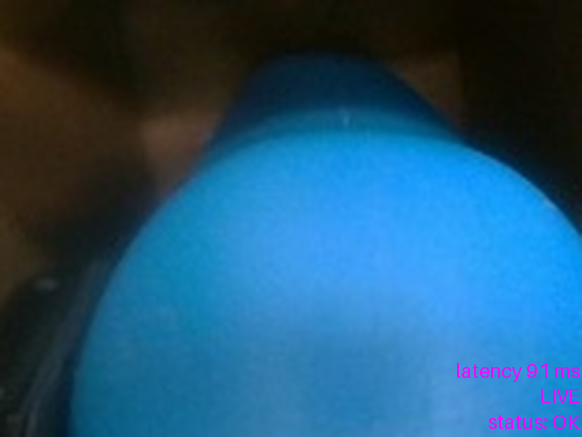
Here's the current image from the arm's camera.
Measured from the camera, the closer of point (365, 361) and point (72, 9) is point (365, 361).
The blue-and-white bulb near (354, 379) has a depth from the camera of 67mm.
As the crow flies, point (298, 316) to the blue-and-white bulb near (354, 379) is 7mm.
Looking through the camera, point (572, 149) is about 143mm away.
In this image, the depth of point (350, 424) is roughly 66mm.
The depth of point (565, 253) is 78mm.
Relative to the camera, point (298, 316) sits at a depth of 69mm.
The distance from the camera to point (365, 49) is 227mm.
